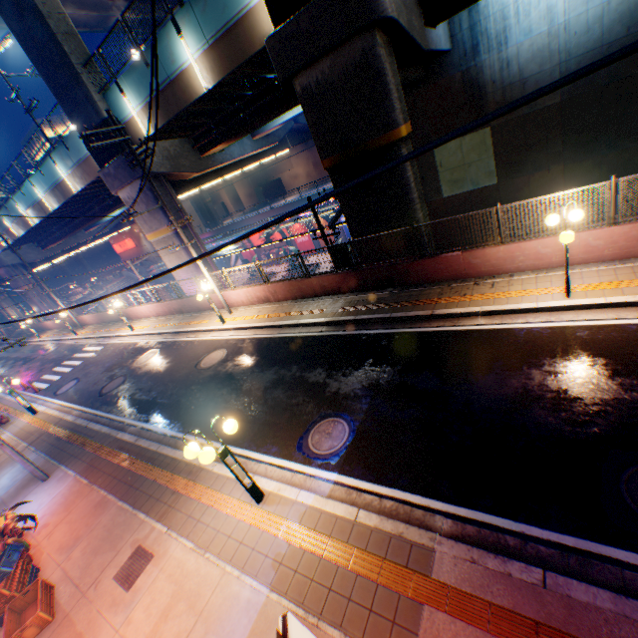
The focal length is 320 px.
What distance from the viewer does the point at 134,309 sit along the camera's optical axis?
938 inches

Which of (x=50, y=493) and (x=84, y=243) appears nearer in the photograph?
(x=50, y=493)

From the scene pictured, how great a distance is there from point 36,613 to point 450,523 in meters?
7.97

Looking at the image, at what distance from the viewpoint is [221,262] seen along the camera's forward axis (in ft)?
165

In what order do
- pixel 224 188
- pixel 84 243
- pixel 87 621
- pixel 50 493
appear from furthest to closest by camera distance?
1. pixel 224 188
2. pixel 84 243
3. pixel 50 493
4. pixel 87 621

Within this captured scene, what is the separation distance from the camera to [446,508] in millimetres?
5453

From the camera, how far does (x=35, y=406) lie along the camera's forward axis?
1717 centimetres

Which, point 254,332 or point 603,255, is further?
point 254,332

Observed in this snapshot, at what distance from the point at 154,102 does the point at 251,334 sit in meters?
12.1

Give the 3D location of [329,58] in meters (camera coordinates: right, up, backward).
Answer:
(0.34, 8.43, -10.32)

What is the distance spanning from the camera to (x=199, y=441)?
958cm

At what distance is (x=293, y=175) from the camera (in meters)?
60.0

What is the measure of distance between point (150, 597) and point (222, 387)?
6.34 meters

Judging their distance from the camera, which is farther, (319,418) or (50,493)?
(50,493)

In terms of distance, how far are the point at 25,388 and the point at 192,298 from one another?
43.6ft

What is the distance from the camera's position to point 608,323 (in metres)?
7.36

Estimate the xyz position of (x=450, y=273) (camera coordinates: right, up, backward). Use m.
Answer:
(4.54, 1.57, -11.05)

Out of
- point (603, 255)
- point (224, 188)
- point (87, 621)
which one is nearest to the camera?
point (87, 621)

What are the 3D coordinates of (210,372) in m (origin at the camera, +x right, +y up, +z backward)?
(-4.42, -2.18, -13.02)

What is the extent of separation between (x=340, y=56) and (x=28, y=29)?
1626 centimetres

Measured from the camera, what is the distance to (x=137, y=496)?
327 inches

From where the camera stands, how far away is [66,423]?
45.4 ft

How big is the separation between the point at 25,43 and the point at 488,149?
79.8 feet
